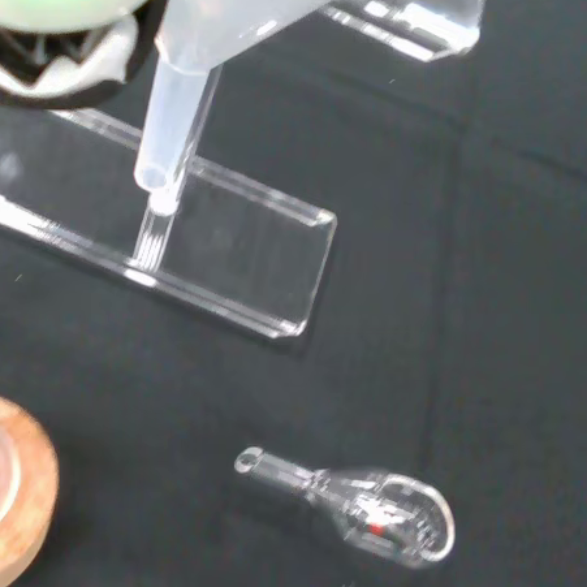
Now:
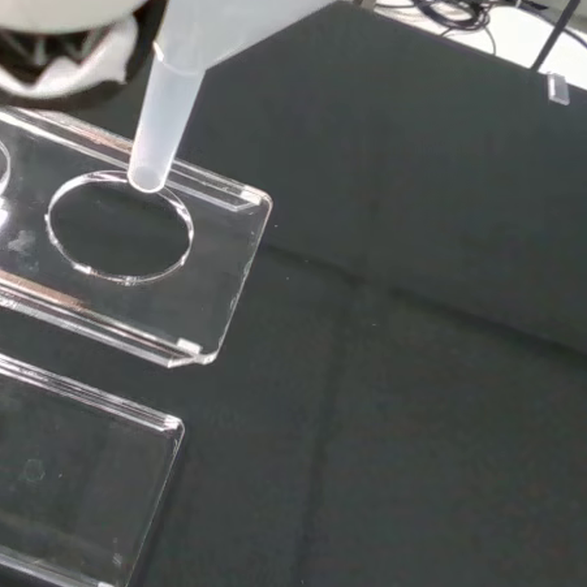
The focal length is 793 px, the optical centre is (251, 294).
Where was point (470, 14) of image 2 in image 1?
out of view
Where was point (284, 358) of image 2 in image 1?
[408, 180]
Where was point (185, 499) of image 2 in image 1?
[340, 272]
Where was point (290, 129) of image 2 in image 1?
hidden
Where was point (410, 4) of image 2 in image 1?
out of view
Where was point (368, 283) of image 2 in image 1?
[473, 129]
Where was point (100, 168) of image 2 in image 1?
out of view
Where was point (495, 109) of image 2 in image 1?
[569, 4]
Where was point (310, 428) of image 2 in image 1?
[435, 233]
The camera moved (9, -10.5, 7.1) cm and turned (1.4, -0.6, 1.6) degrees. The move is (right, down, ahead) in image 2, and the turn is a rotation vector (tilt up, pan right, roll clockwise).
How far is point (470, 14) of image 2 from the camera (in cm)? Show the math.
Same point in image 1: out of view, so can't triangulate
Depth ≈ 219.9 cm
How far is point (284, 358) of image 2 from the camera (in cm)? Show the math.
Same point in image 1: (408, 180)
Lens distortion: small
Without the rotation = (408, 180) rotated by (-1.4, 0.6, -1.6) degrees = (413, 195)
Parallax in y = 195 - 358 = -163 px
Pixels from centre = 195 - 294 = -99 px
Depth = (focal length × move down - pixels from centre × move ahead) / parallax = (793 × (-10.5) - (-99) × 7.1) / (-163) = (-8326.5 - (-702.9)) / (-163) = -7623.6 / (-163) = 46.8 cm
